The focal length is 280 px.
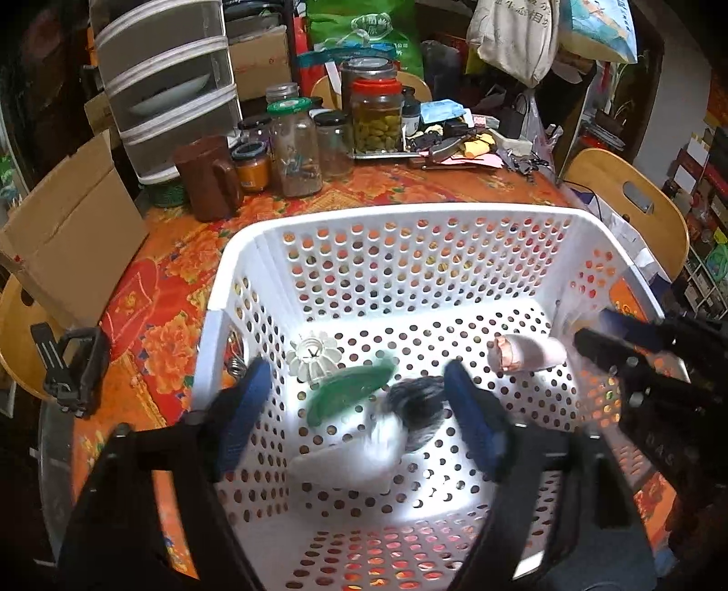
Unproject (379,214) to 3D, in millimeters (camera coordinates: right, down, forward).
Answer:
(15, -49, 181)

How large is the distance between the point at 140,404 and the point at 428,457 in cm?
28.4

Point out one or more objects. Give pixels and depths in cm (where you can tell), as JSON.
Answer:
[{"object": "cardboard box", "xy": [68, 227]}, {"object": "white perforated basket", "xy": [410, 218], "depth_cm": 18.5}, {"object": "brown mug", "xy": [207, 177], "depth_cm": 32.9}, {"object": "white ribbed ball", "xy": [313, 357], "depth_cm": 23.7}]

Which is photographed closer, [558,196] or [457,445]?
[457,445]

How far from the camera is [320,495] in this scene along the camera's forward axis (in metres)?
0.167

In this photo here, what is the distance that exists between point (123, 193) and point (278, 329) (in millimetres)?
354

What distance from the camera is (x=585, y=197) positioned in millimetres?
477

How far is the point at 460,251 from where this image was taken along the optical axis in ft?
0.701

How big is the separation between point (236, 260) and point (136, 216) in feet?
1.150

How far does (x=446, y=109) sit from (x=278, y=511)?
0.632 metres

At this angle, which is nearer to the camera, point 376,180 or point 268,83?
point 376,180

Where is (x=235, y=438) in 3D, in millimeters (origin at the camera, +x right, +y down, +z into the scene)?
(-40, 49, 76)

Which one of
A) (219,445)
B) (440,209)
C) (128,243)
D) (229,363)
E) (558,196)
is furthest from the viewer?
(558,196)

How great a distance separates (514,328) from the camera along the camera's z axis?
24.6cm

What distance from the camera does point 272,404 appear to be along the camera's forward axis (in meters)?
0.183

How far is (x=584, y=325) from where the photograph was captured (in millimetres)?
199

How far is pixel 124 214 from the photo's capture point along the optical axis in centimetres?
31.0

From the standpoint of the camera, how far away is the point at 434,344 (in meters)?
0.242
